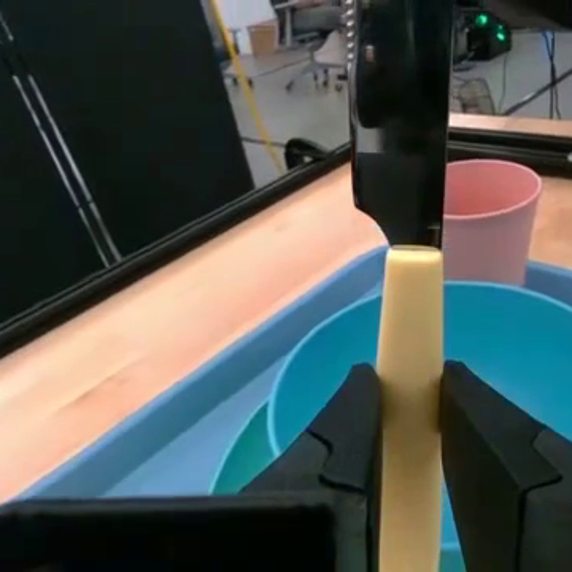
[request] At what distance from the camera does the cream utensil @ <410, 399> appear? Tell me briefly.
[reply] Depth: 99 millimeters.
